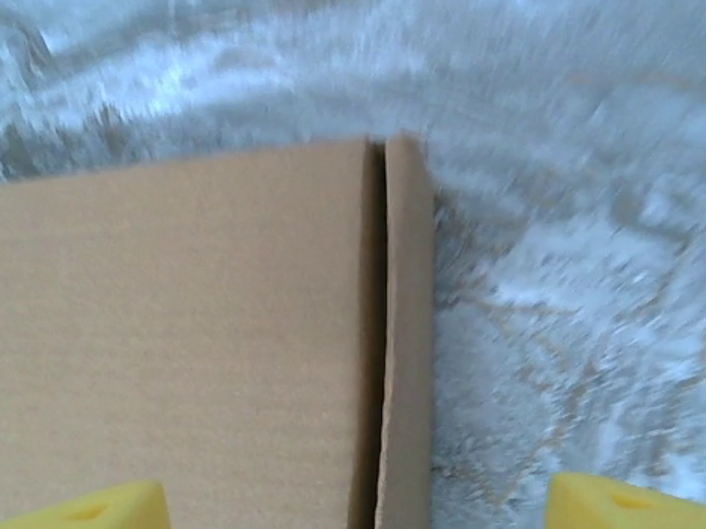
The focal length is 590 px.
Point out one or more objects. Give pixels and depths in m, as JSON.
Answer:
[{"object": "box", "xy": [122, 342], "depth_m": 0.183}]

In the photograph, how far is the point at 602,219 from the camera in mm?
190

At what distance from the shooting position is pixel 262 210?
17.5 centimetres

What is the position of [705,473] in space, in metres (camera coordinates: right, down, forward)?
(0.101, 0.060, 0.165)

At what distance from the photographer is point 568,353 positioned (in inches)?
7.31

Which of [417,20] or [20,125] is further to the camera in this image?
[20,125]

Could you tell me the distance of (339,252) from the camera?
163mm

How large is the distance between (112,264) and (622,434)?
0.554ft

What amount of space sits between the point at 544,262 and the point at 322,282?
78mm

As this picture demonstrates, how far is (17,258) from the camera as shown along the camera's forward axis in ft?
0.684

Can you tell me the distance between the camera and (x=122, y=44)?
291 mm

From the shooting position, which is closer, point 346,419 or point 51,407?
point 346,419

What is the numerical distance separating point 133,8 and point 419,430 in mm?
248

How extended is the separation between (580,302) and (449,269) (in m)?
0.044

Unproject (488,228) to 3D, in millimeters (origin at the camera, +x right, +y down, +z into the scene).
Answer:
(47, -12, 204)

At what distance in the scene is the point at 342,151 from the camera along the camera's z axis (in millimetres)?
170

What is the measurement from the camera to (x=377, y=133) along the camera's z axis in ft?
0.746
